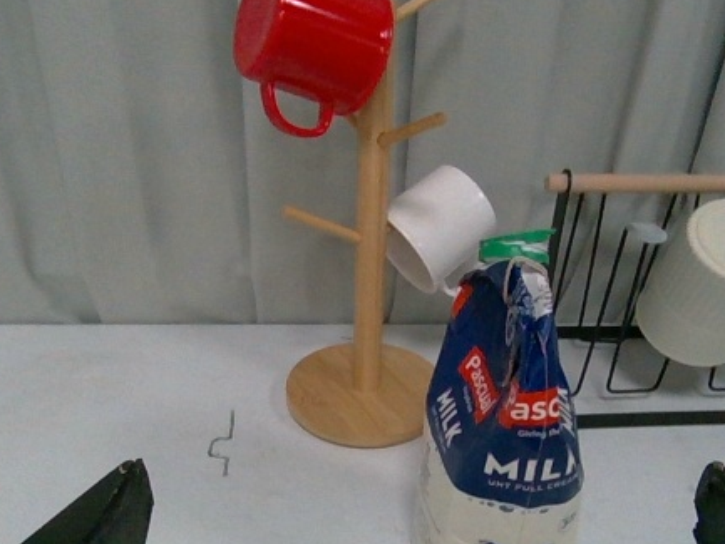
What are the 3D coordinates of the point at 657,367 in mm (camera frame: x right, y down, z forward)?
(251, 82, 567)

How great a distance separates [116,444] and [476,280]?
31.0 centimetres

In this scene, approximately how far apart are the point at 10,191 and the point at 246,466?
0.293 meters

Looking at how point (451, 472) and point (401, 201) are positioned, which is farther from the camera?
point (401, 201)

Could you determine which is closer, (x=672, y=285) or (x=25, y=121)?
(x=672, y=285)

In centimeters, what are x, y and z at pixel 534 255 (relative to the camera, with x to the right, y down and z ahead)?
(7.4, -0.7, 29.0)

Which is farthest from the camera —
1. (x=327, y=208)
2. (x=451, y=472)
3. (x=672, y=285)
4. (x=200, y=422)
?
(x=327, y=208)

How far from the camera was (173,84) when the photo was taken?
49.4cm

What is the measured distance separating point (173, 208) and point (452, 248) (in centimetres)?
23.2

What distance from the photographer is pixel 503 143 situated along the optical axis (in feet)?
1.743

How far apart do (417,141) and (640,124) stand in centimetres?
17.3

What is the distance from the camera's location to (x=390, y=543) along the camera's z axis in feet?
1.326

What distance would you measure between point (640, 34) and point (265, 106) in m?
0.297

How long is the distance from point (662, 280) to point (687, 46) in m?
0.175

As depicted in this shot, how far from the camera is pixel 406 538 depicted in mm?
408

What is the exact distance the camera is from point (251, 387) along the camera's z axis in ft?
1.773

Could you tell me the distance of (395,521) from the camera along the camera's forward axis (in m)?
0.420

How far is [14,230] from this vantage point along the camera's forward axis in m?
0.551

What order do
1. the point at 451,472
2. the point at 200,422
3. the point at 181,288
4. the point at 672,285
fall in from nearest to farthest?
the point at 451,472, the point at 672,285, the point at 200,422, the point at 181,288

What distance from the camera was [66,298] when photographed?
23.77 inches

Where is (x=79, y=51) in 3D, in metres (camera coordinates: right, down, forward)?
(-0.196, -0.152, 0.470)

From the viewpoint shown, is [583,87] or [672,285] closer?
[672,285]

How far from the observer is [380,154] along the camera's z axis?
43.3cm
